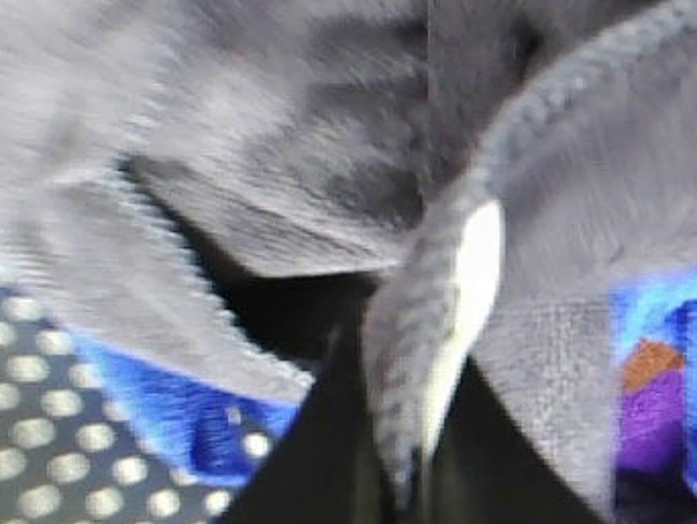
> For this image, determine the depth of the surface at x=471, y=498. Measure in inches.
About 3.2in
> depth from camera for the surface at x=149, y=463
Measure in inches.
About 9.1in
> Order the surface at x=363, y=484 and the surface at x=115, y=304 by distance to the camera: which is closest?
The surface at x=363, y=484
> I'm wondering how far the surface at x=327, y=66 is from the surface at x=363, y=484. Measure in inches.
About 4.1in
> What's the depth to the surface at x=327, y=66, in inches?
About 6.9in
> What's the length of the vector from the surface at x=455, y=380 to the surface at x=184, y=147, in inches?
About 4.0in
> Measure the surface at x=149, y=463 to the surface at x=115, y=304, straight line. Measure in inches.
About 1.8in
